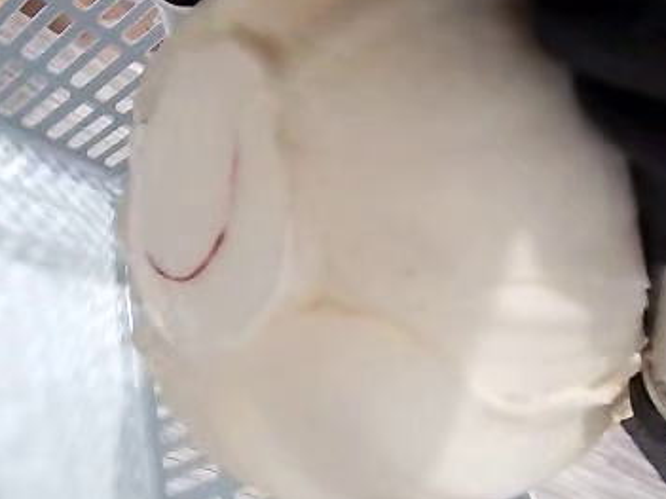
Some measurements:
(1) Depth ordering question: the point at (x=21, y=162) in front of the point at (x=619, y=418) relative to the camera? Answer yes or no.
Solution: No
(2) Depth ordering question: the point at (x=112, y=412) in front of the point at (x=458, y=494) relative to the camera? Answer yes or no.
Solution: No
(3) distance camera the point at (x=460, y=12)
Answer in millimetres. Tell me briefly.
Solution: The z-distance from the camera to the point at (x=460, y=12) is 63 mm.
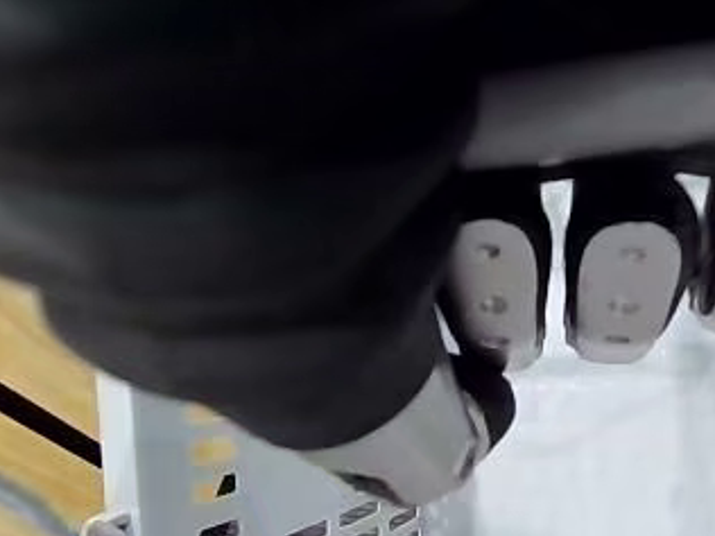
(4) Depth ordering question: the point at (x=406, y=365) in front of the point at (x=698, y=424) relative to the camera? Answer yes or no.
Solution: Yes
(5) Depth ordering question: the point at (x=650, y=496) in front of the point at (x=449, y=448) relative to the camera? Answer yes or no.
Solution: No
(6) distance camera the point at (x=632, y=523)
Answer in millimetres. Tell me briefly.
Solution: The z-distance from the camera to the point at (x=632, y=523) is 326 mm.
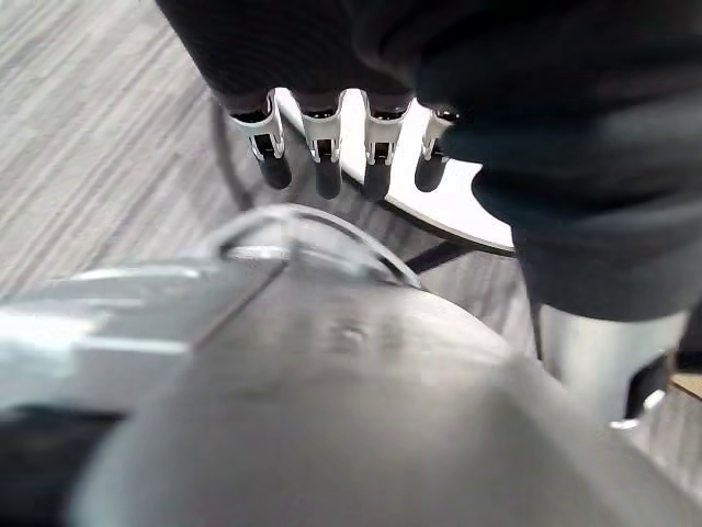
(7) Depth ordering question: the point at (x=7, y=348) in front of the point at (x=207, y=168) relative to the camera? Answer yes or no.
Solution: Yes
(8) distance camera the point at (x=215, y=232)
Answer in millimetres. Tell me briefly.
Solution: The z-distance from the camera to the point at (x=215, y=232) is 151 mm.
